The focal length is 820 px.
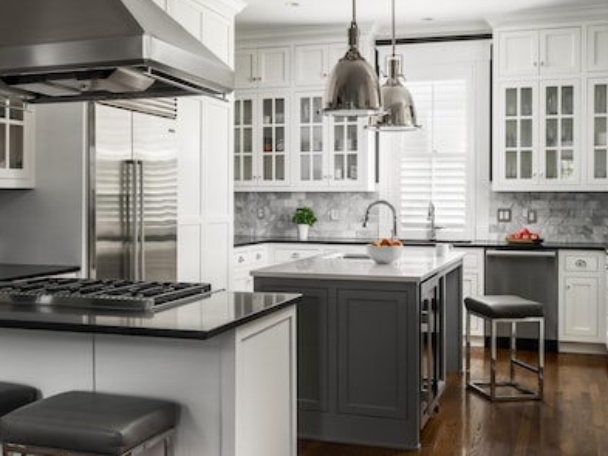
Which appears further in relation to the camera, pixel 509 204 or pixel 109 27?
pixel 509 204

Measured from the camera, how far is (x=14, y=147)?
4.53 meters

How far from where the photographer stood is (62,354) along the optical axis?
2.93 meters

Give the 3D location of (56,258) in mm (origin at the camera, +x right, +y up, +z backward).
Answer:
(-1428, -179, -4693)

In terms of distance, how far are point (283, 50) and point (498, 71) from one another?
6.67 feet

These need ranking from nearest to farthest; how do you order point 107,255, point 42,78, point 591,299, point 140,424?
point 140,424 → point 42,78 → point 107,255 → point 591,299

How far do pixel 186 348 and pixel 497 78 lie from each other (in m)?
5.31

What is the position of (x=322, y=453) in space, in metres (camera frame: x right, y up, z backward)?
(0.09, -1.15, -4.19)

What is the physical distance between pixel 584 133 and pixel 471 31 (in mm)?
1401

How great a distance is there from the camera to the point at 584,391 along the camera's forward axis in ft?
18.3

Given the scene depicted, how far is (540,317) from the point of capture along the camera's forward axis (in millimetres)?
5343

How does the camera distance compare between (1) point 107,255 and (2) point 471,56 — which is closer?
(1) point 107,255

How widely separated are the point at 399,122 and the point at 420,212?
8.60 ft

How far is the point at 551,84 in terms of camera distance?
285 inches

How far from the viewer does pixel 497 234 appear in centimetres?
766

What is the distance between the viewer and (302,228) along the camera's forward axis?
25.7 feet

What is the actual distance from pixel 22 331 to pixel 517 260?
193 inches

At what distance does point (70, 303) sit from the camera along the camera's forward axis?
3.01m

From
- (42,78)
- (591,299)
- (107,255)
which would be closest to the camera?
(42,78)

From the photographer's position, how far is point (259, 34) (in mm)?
7942

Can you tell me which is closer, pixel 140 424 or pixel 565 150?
pixel 140 424

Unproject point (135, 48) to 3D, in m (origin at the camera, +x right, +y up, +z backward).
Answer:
(-0.53, 0.57, -2.57)

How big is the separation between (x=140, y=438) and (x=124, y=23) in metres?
1.32
